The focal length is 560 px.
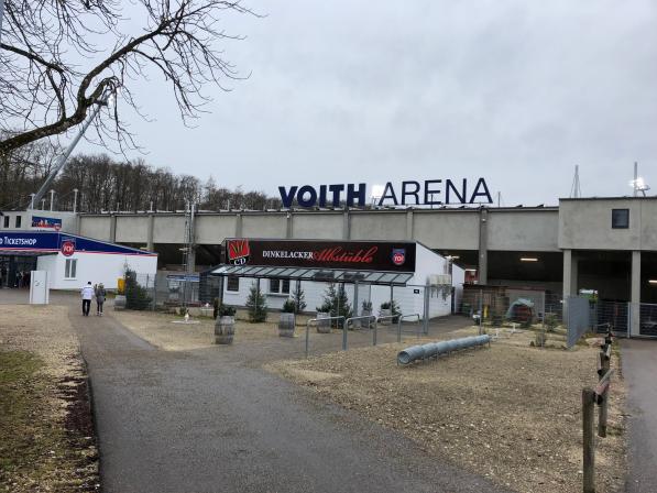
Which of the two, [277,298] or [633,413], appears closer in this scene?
[633,413]

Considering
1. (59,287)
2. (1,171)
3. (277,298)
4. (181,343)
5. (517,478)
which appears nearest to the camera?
(517,478)

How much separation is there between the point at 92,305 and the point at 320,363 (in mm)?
23716

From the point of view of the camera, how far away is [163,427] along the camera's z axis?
22.5ft

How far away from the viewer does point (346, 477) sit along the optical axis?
5347 millimetres

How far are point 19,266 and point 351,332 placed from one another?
3489 cm

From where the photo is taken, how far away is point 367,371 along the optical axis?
1194cm

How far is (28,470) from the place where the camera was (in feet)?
16.8

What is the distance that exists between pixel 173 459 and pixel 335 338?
43.0ft

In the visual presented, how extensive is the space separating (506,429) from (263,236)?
4246 centimetres

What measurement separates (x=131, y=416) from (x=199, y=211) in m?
47.6

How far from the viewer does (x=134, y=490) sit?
480cm

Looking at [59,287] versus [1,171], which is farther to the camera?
[59,287]

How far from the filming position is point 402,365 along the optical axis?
12834 mm

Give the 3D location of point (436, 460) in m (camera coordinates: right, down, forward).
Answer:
(1.16, 2.31, 6.02)

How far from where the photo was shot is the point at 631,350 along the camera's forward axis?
21691mm

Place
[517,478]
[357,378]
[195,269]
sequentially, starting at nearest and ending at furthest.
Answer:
[517,478] → [357,378] → [195,269]

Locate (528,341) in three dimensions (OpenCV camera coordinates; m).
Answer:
(7.55, 3.59, 21.09)

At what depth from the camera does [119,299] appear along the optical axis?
28.7m

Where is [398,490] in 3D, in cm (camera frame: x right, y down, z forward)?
(64, 221, 506)

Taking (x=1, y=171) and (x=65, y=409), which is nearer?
(x=65, y=409)

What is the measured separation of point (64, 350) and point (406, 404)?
8550 millimetres

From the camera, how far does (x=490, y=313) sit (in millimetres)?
28585
